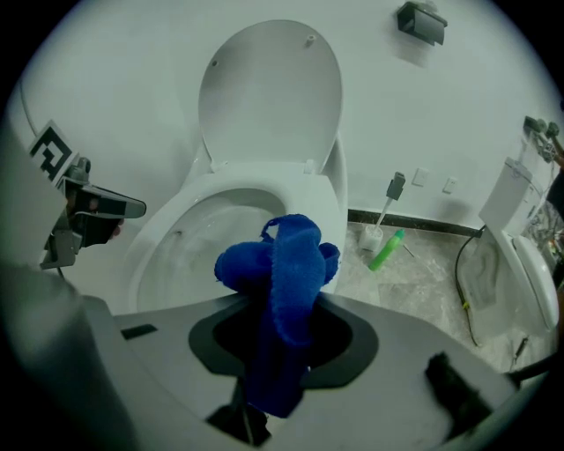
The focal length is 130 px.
Question: From where the camera is, is the toilet brush located at (387, 208) the more distant one compared to the surface at (265, 134)? Answer yes or no.
Answer: Yes

Question: At what distance from the camera does the surface at (163, 192) appear?
Answer: 0.53 m

Question: What's the camera depth reading for the surface at (331, 120)?
Answer: 0.22 m

